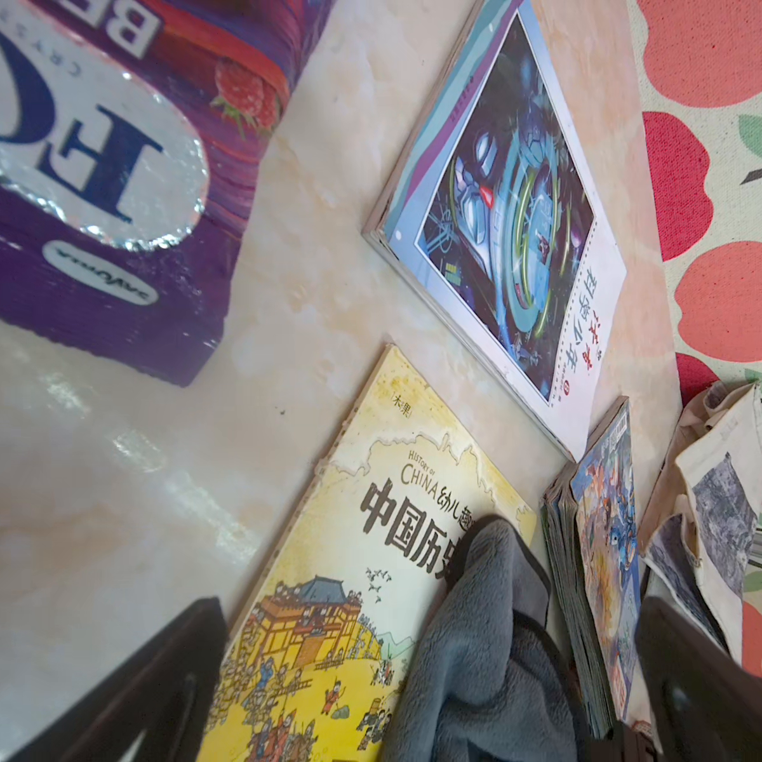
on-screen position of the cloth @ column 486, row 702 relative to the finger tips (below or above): Below.
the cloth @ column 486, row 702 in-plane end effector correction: 0.027 m to the right and 0.141 m down.
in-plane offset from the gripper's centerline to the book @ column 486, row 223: 0.031 m to the right and 0.051 m up.
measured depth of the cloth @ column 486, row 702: 0.209 m.
